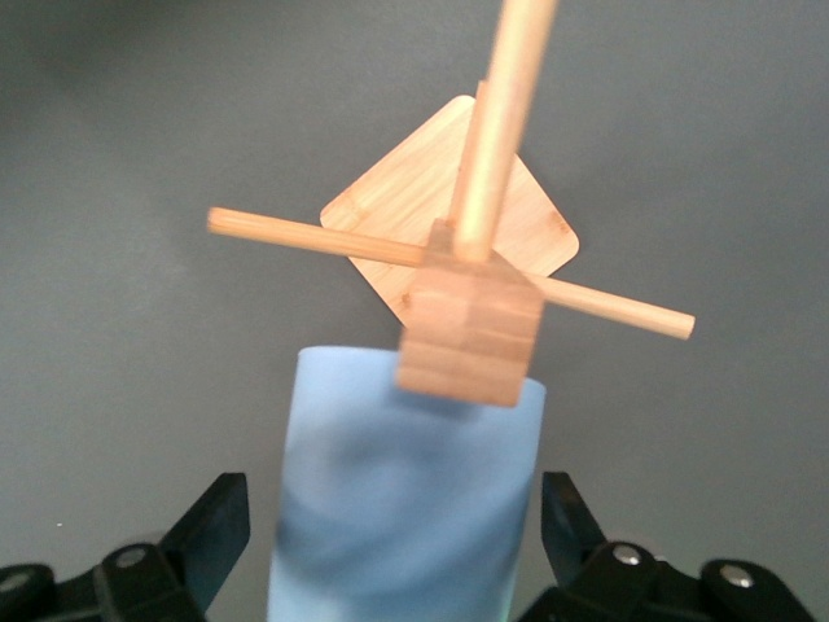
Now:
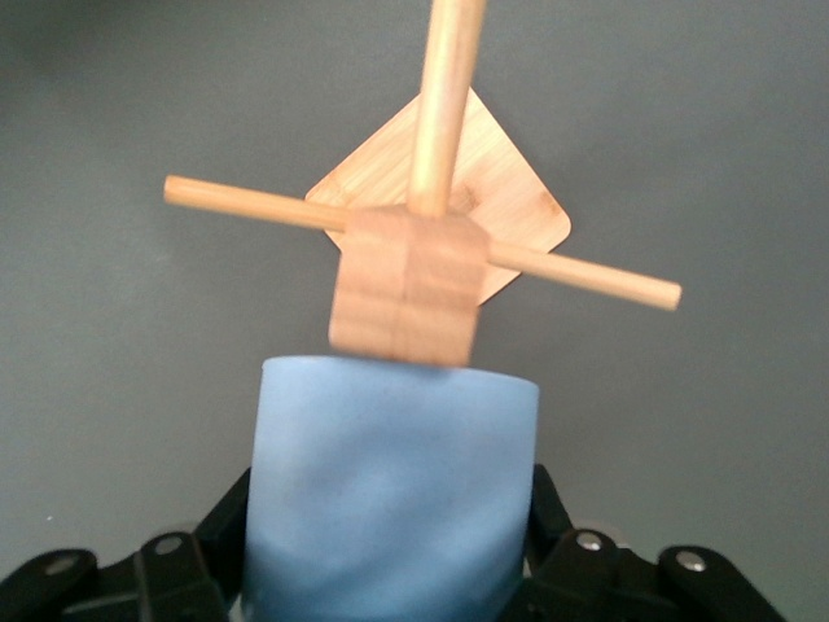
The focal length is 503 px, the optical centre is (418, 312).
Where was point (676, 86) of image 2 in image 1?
[683, 111]
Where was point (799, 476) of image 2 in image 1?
[799, 491]
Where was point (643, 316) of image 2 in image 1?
[648, 333]
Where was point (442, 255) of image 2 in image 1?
[499, 310]
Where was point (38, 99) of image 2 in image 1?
[60, 113]
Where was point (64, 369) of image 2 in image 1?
[78, 378]
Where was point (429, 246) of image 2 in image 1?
[488, 302]
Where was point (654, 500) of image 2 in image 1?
[657, 513]
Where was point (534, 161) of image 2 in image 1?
[544, 181]
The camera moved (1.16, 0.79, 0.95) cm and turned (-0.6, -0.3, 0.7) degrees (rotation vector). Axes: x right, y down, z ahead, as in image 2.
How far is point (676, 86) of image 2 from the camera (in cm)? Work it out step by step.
Match in image 1: (683, 111)
Lens distortion: small
Corrected for the turn = (683, 111) rotated by (0.6, 0.3, -0.7) degrees = (685, 101)
Shift in y = 101 - 86 = 15 px
Pixels from centre = 101 - 312 = -211 px
Depth = (focal length × move down - pixels from centre × move ahead) / shift = (503 × 0.79 - (-211) × 0.95) / 15 = (397.37 - (-200.45)) / 15 = 597.82 / 15 = 39.9 cm
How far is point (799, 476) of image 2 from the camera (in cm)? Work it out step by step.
Match in image 1: (799, 491)
Lens distortion: small
Corrected for the turn = (799, 491) rotated by (0.6, 0.3, -0.7) degrees = (804, 481)
Shift in x = 804 - 799 = 5 px, too small to triangulate
Depth ≈ 45.5 cm
